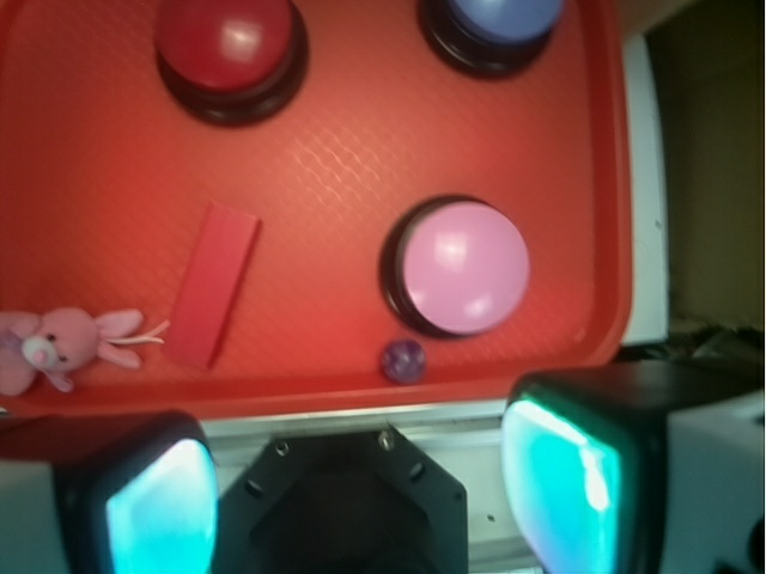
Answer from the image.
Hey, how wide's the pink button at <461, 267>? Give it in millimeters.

72

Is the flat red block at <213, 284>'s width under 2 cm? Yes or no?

No.

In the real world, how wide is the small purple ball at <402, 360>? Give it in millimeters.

25

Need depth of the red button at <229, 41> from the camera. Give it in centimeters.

18.9

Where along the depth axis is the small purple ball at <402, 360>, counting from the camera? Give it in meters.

0.223

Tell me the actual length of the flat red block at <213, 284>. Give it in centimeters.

9.1

